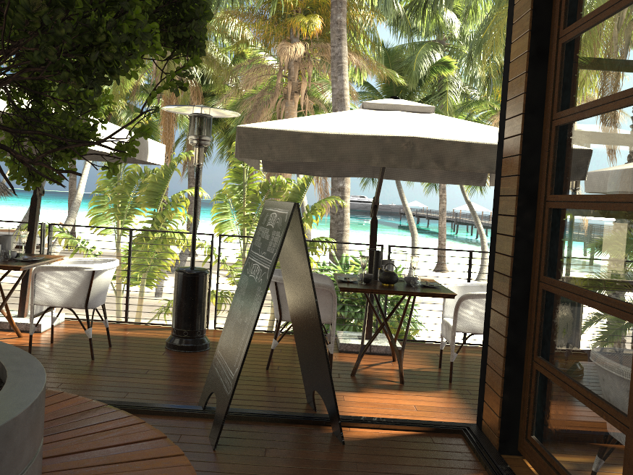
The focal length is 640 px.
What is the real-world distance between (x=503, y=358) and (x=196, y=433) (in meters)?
1.85

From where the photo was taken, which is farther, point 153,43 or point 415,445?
point 415,445

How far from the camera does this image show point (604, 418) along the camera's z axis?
2.80m

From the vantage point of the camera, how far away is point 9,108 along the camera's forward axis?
8.73ft

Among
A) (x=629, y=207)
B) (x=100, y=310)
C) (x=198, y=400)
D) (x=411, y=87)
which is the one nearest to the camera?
(x=629, y=207)

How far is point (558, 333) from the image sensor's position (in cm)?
337

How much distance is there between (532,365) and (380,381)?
171cm

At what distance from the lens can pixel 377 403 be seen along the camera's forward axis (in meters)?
4.58

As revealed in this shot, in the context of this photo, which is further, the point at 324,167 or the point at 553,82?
the point at 324,167

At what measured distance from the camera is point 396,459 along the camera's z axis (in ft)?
11.9

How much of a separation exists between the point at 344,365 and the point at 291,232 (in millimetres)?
2112

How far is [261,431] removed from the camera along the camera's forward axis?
3.90 metres

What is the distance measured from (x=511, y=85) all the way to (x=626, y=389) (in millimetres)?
1994

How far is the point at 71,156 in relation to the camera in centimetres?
233

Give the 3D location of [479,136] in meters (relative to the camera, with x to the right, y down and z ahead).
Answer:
(1.13, -0.70, 4.45)

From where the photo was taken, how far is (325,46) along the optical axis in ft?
62.4

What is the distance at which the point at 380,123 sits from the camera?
465 centimetres

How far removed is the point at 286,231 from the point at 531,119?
5.05 ft

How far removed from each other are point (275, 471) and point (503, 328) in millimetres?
1541

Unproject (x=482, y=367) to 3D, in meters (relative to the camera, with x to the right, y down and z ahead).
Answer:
(1.06, 0.83, 4.16)

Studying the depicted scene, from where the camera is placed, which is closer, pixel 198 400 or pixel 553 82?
pixel 553 82

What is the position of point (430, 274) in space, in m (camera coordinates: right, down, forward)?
(6.46, 2.07, 36.69)

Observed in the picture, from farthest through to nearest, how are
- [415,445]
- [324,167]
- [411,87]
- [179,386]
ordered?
[411,87], [324,167], [179,386], [415,445]
